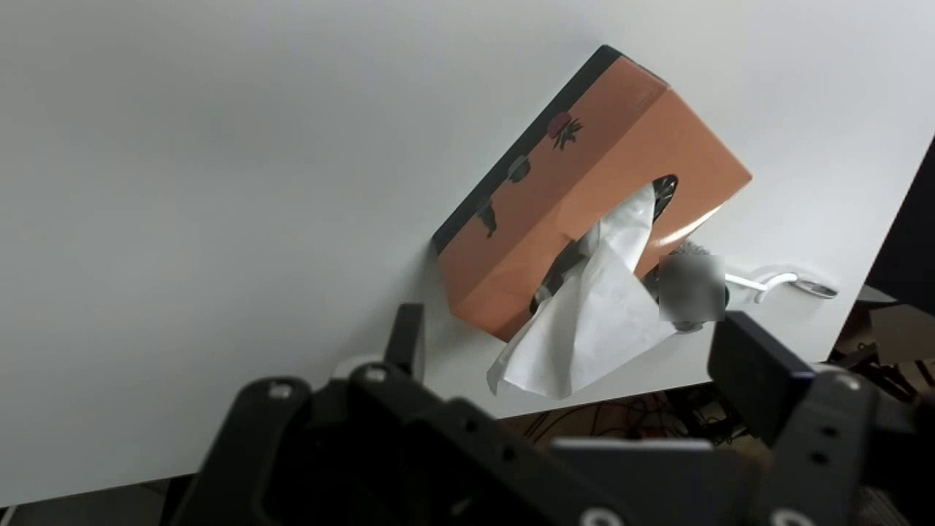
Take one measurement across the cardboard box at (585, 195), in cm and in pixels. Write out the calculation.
Real size ≈ 23.1 cm
Opposite edges: (455, 315), (685, 104)
Size in the image = √((685 − 455)² + (315 − 104)²) = 312 px
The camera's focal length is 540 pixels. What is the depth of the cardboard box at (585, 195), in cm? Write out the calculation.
Distance = focal length × real size ÷ size in the image = 540 × 23.1 ÷ 312 = 40.0 cm
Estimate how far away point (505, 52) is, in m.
0.449
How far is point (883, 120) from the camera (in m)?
0.563
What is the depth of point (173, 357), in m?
0.567
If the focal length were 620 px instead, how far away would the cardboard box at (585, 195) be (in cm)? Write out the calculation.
Distance = focal length × real size ÷ size in the image = 620 × 23.1 ÷ 312 = 45.9 cm
